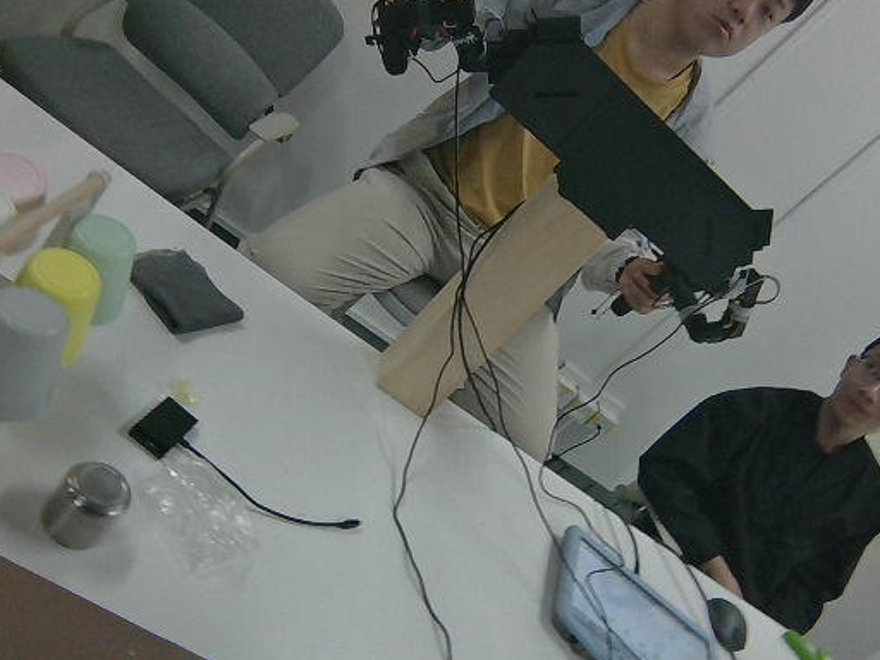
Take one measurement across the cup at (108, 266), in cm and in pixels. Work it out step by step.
Real size ≈ 8.7 cm
Opposite edges: (92, 216), (121, 304)
Size in pixels = sqrt((121 - 92)^2 + (304 - 216)^2) = 93 px
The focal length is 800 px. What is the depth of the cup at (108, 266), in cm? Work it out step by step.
Distance = focal length * real size / size in pixels = 800 * 8.7 / 93 = 74.8 cm
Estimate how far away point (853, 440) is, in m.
1.88
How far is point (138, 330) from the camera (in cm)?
92.6
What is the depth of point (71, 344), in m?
0.69
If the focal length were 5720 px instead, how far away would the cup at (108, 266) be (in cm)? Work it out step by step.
Distance = focal length * real size / size in pixels = 5720 * 8.7 / 93 = 535.1 cm
